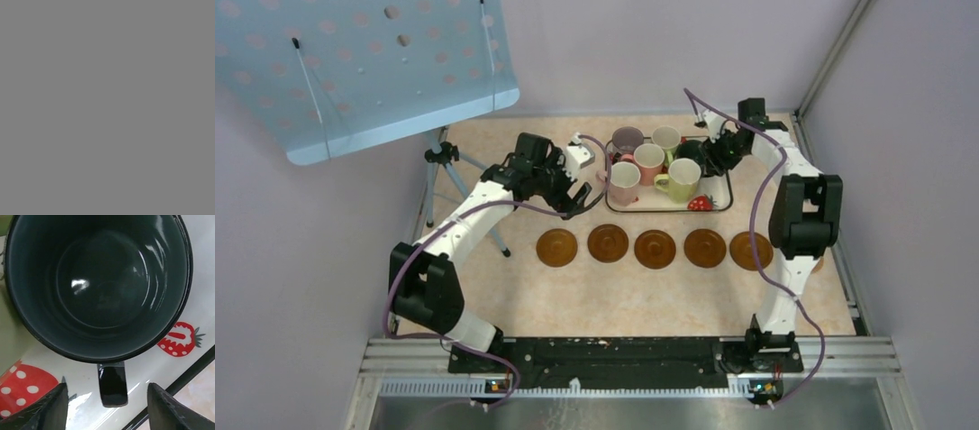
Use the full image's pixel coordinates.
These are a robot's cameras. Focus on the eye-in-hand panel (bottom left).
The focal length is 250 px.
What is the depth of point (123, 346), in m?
0.134
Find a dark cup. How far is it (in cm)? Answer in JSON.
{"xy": [97, 284], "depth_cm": 18.3}
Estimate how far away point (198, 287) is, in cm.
20.7
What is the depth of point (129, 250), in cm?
17.1
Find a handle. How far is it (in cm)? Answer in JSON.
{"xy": [112, 383], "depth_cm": 14.0}
